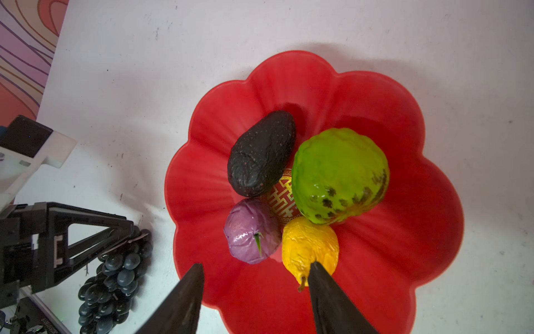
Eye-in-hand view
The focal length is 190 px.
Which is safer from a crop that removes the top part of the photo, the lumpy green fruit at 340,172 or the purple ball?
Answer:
the purple ball
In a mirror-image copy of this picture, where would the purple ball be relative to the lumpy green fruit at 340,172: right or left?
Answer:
right
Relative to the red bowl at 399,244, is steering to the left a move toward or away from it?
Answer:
away from
